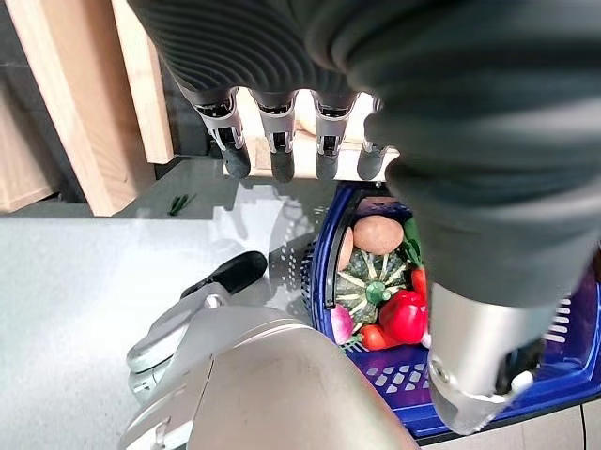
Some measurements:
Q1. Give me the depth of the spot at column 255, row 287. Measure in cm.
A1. 70 cm

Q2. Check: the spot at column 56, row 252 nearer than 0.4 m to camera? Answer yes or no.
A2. no

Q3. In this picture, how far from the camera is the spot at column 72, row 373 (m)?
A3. 0.62 m

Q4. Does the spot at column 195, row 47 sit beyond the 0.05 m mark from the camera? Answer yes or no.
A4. yes

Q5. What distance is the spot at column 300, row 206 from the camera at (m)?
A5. 0.71 m

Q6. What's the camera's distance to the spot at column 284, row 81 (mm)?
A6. 82 mm

